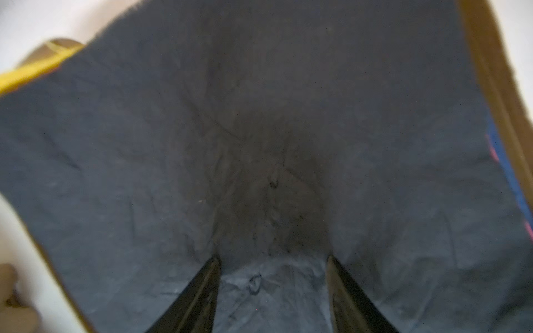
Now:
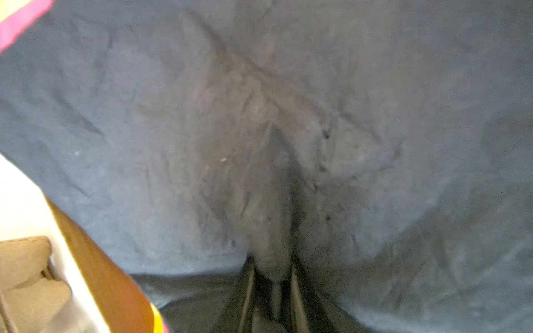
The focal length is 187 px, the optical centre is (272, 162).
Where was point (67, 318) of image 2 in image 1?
out of view
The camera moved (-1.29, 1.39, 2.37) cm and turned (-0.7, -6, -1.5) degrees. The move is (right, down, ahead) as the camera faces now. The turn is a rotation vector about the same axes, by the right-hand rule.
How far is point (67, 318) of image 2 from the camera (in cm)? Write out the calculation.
In image 1: out of view, so can't triangulate
Depth by eye ≈ 16.8 cm
